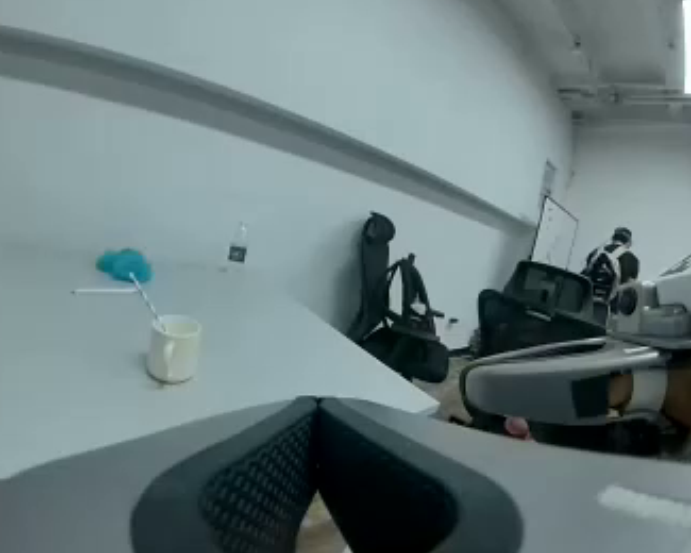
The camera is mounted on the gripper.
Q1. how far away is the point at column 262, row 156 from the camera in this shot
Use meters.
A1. 1.37

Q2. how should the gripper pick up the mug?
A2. Gently, keeping it upright

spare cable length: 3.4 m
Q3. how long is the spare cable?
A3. The spare cable is 3.4 m long.

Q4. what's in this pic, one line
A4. A wrist-camera view of a white table with a mug and a few small items, in a room with black office chairs and a person in the background.

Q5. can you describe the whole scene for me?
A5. A white table holds a white mug with a thin stick in it, a crumpled blue item, a thin white stick and a clear bottle. Behind it are black office chairs, a whiteboard and a person wearing a cap. Dark gripper fingers show at the bottom of the view.

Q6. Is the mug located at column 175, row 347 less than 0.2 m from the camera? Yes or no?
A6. No

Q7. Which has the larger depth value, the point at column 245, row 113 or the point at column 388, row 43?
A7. point at column 388, row 43

